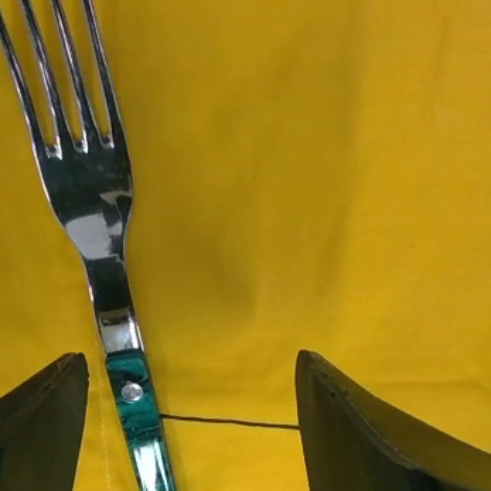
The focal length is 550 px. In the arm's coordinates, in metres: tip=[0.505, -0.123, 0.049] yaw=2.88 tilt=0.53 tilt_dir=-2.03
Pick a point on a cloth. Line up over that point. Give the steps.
Cloth: at (381, 143)
Where the gripper would land: (181, 336)
Offset right in the image ≈ 0.055 m
Offset up in the image ≈ 0.056 m
Image right, in the arm's axes = (cos(yaw), sin(yaw)) = (cos(2.88), sin(2.88)) = (-0.966, 0.259)
Image up, in the arm's axes = (-sin(yaw), cos(yaw)) = (-0.259, -0.966)
Move = offset right * image right + offset up * image up = 0.055 * (-0.966, 0.259) + 0.056 * (-0.259, -0.966) = (-0.068, -0.040) m
Target = tip + move = (0.505, -0.123) + (-0.068, -0.040) = (0.437, -0.163) m
Length of the move = sqrt((-0.068)^2 + (-0.040)^2) = 0.079 m
Lined up already (within 0.02 m)? 0.079 >= 0.02, so no
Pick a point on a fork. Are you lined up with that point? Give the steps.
Fork: at (85, 167)
Where the gripper would land: (181, 336)
Offset right in the image ≈ -0.025 m
Offset up in the image ≈ 0.051 m
Image right, in the arm's axes = (cos(yaw), sin(yaw)) = (cos(2.88), sin(2.88)) = (-0.966, 0.259)
Image up, in the arm's axes = (-sin(yaw), cos(yaw)) = (-0.259, -0.966)
Move = offset right * image right + offset up * image up = -0.025 * (-0.966, 0.259) + 0.051 * (-0.259, -0.966) = (0.011, -0.056) m
Target = tip + move = (0.505, -0.123) + (0.011, -0.056) = (0.516, -0.179) m
Length of the move = sqrt(0.011^2 + (-0.056)^2) = 0.057 m
Lined up (within 0.02 m)? 0.057 >= 0.02, so no
